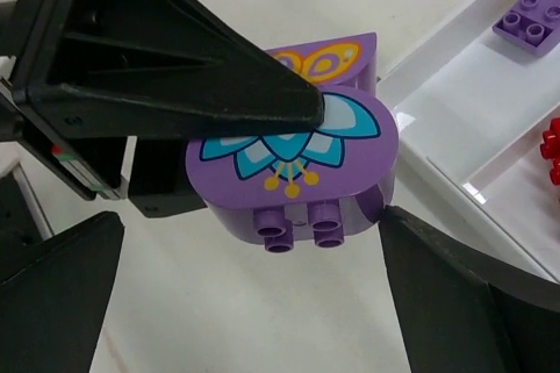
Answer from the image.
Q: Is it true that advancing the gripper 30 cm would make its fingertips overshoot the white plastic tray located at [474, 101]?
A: yes
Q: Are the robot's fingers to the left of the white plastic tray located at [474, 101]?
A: yes
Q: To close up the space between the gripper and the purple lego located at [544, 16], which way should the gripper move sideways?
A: right
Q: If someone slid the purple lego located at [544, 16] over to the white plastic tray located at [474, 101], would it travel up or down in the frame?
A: down
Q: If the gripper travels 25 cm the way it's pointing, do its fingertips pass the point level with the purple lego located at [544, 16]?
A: yes
